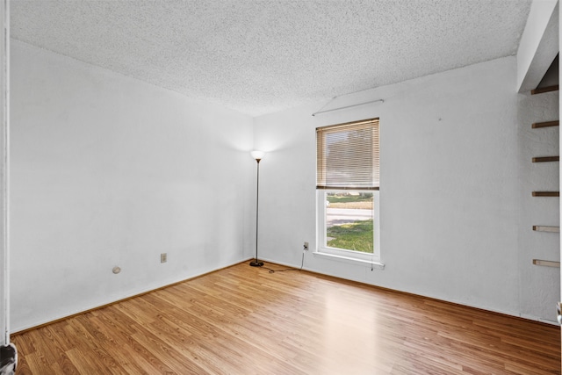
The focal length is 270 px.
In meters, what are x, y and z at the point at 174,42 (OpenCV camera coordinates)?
(-0.93, -1.27, 2.37)

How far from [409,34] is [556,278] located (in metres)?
2.46

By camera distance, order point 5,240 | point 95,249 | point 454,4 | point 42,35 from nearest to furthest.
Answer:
1. point 5,240
2. point 454,4
3. point 42,35
4. point 95,249

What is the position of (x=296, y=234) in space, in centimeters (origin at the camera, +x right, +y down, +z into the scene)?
(23, 70, 410)

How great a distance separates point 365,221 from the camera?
357cm

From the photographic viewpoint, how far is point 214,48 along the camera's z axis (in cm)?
246

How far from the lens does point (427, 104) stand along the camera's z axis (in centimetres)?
302

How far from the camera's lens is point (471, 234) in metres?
2.76

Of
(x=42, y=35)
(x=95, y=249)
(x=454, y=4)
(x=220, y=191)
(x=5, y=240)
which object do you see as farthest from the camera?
(x=220, y=191)

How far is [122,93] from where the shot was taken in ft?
9.80

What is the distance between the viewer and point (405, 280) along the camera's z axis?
3.14 m

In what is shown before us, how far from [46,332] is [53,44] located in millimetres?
2487

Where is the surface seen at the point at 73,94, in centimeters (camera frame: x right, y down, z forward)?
(-201, -90, 262)

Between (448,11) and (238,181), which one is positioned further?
(238,181)

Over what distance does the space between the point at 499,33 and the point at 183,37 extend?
8.61 ft

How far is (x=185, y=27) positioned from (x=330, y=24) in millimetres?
1141

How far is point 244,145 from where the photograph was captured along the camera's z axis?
14.8ft

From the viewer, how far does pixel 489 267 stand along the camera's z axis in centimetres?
267

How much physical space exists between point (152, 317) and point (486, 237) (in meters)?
3.33

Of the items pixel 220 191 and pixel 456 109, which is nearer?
pixel 456 109

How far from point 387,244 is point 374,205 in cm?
51

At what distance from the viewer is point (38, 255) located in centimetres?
241

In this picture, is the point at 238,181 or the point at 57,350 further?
the point at 238,181
